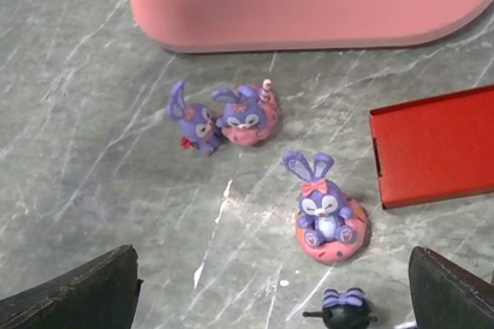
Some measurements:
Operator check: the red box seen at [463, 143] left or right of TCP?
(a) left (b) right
b
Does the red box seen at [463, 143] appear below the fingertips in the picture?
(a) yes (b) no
b
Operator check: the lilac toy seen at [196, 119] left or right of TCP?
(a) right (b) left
b
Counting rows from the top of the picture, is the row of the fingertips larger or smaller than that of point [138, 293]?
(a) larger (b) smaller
b
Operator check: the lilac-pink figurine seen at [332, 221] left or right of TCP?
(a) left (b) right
b
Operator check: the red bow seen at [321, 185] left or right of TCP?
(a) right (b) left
a
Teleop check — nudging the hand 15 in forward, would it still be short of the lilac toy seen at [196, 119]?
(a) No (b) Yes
a
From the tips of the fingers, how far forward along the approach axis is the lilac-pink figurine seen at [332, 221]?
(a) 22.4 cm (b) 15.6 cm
b
